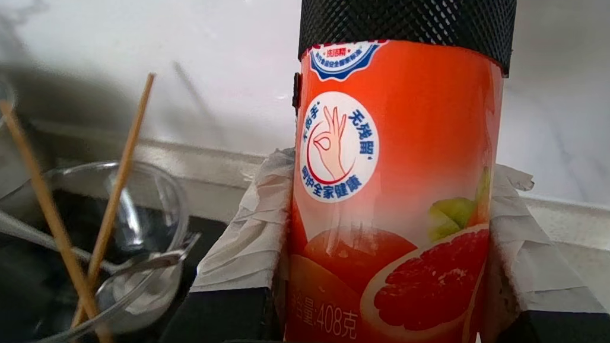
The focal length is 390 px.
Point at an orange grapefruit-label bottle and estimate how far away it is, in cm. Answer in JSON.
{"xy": [397, 132], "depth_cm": 8.8}
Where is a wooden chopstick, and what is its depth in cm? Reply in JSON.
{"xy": [44, 194], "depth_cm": 33.3}
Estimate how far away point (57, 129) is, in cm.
49.1
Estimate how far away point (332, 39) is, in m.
0.092
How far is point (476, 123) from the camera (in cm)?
9.2
